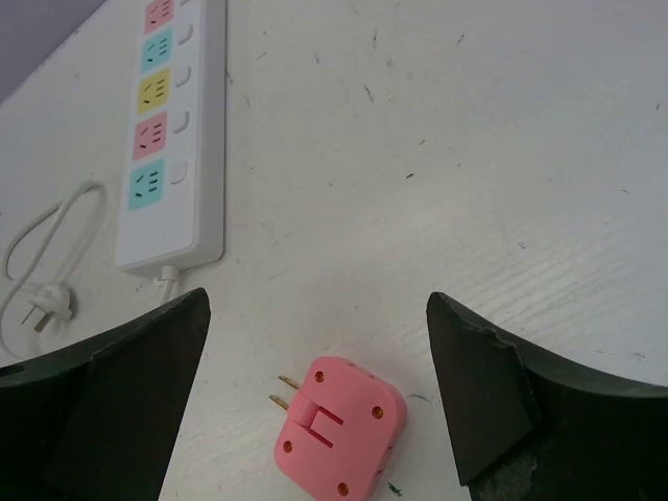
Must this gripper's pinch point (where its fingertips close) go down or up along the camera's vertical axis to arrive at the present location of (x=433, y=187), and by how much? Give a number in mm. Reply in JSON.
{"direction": "up", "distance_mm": 56}

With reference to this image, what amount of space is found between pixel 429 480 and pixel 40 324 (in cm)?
32.6

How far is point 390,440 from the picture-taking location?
19.1 cm

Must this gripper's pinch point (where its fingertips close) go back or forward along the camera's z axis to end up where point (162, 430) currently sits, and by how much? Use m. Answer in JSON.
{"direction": "back", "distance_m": 0.037}

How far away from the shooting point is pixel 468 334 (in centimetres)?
10.6

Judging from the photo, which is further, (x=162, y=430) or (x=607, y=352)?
(x=607, y=352)

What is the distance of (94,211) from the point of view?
0.371 metres

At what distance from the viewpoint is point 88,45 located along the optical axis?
0.461m

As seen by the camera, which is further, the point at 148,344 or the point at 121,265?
the point at 121,265

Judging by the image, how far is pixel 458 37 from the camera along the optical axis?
0.815 ft

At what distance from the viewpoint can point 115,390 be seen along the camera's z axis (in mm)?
88

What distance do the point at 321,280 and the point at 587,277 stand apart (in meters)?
0.138

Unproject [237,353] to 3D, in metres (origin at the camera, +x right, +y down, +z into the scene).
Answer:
(-0.062, 0.062, 0.260)

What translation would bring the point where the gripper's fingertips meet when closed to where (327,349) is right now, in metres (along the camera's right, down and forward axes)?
(0.002, 0.036, 0.084)

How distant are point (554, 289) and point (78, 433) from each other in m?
0.190

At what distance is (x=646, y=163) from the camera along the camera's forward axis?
186mm

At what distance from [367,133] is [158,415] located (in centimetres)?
20.5

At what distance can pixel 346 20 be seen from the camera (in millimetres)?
294

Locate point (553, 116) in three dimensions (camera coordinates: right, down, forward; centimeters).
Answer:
(11.4, -7.3, 21.1)

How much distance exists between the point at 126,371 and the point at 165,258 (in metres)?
0.193

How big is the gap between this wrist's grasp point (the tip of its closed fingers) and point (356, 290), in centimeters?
8.7

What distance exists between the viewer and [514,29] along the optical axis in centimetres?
23.3

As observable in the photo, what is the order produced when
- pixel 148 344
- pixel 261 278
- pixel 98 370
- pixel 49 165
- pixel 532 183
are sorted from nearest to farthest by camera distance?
pixel 98 370, pixel 148 344, pixel 532 183, pixel 261 278, pixel 49 165

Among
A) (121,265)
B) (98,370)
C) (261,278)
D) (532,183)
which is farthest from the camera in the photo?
(121,265)

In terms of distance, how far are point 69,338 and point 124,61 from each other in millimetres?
281

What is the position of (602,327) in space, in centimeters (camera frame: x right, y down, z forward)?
(11.8, 3.1, 17.8)

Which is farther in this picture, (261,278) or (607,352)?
(261,278)
